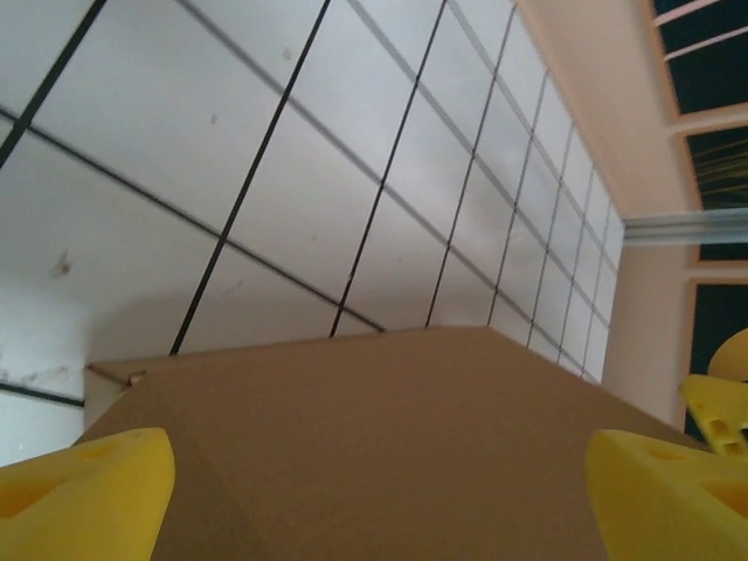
* **the cardboard located at (435,443) left-right relation to gripper:** right
* **approach-axis distance from the gripper tips to the cardboard located at (435,443) (m):** 0.076
